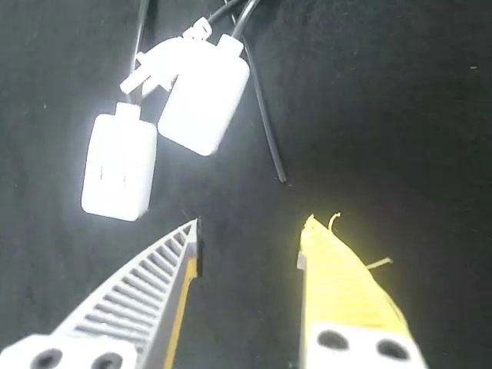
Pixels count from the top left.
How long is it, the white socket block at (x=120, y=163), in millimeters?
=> 55 mm.
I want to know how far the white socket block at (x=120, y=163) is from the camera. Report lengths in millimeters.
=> 167 mm.
